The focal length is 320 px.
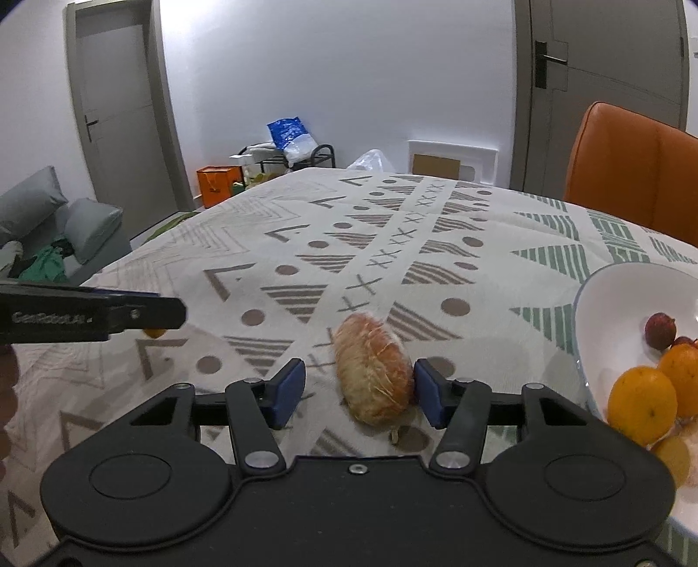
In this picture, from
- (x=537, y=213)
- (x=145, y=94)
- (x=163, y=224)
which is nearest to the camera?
(x=537, y=213)

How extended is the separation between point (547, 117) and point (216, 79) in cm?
218.9

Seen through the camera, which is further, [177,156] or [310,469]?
[177,156]

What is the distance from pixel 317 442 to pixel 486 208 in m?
0.298

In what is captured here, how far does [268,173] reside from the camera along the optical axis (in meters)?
1.998

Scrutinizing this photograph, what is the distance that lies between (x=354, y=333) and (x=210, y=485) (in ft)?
0.367

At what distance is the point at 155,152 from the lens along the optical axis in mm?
2121

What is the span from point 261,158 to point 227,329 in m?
1.952

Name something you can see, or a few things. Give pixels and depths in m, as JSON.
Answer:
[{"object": "bowl", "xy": [610, 296], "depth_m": 0.163}, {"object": "bread loaf", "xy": [373, 368], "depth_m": 0.140}]

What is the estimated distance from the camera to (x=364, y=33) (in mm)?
1328

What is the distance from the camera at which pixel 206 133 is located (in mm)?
2211

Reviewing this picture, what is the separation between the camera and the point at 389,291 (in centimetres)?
21.9

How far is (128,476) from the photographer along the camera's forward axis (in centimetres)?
4.2

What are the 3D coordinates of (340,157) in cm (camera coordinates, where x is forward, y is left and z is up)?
(182.5, 10.7, 77.7)

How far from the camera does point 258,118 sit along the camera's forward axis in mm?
1928

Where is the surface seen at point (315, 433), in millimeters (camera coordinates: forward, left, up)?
(146, 21, -70)

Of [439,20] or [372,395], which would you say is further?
[439,20]

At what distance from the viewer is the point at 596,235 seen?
0.888 feet
